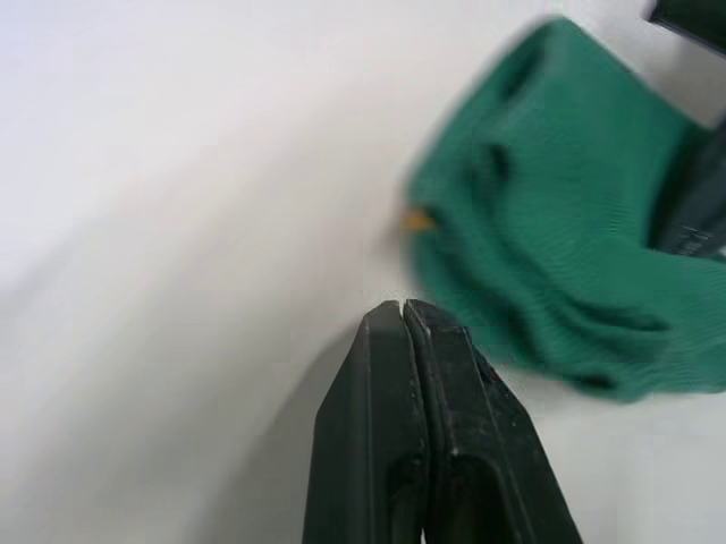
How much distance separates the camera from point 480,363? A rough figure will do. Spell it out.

three inches

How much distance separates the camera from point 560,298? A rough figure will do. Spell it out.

four inches

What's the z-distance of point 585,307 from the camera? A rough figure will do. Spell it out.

four inches

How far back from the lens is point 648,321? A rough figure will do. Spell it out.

four inches

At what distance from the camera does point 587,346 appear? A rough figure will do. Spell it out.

four inches

